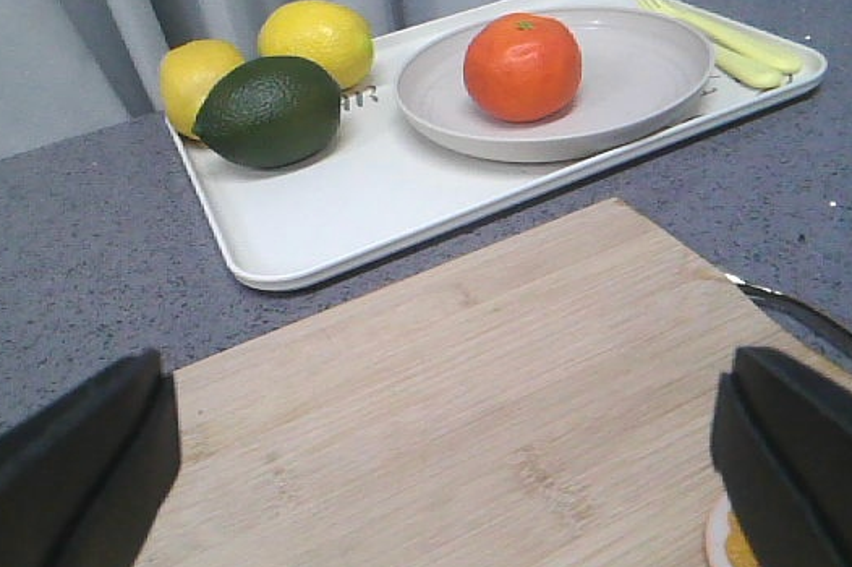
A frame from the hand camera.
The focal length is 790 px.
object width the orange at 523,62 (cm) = 7
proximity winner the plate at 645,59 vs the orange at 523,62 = orange
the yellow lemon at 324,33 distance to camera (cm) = 53
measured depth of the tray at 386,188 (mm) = 451
